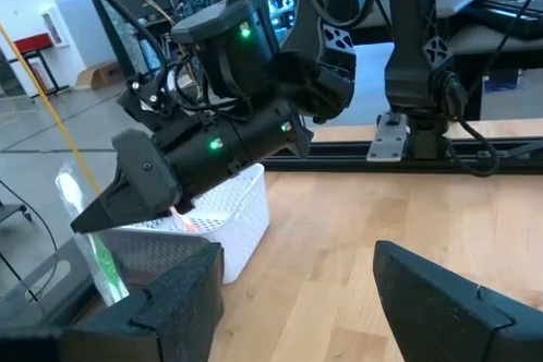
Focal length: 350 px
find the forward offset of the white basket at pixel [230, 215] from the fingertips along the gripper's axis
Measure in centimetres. 24
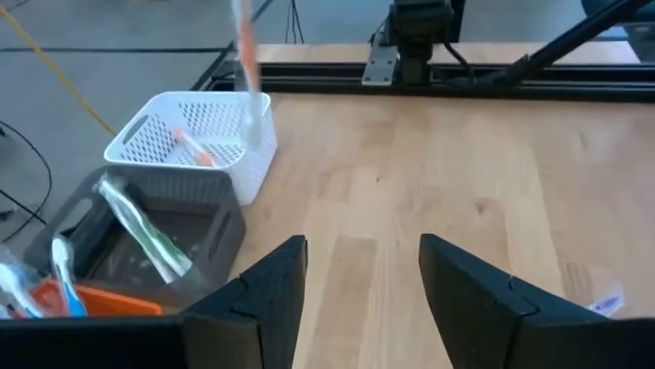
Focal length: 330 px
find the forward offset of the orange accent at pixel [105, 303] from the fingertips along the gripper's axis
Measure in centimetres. 16
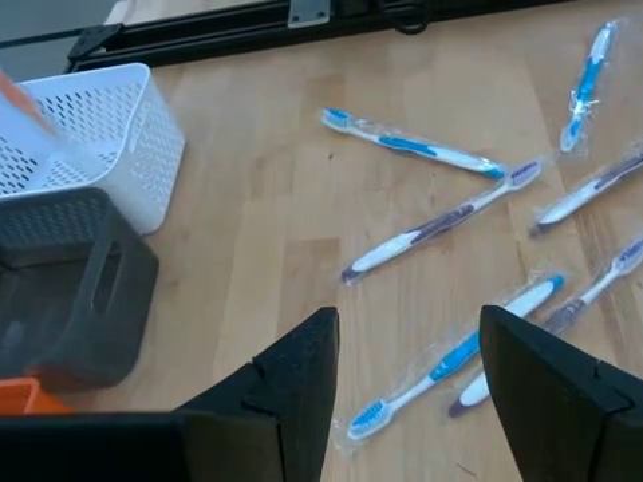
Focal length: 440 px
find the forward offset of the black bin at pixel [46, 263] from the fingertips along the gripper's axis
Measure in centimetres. 28
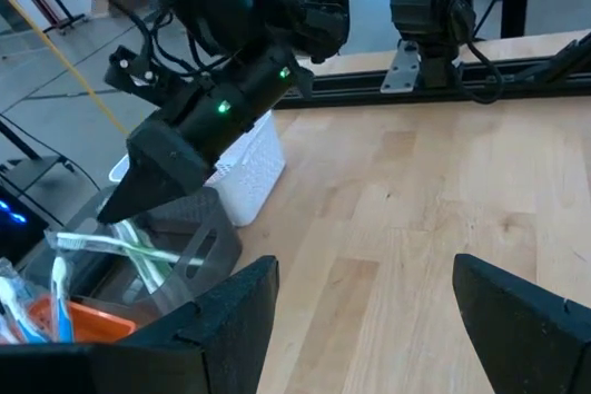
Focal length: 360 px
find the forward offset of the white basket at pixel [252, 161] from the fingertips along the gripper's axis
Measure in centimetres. 32
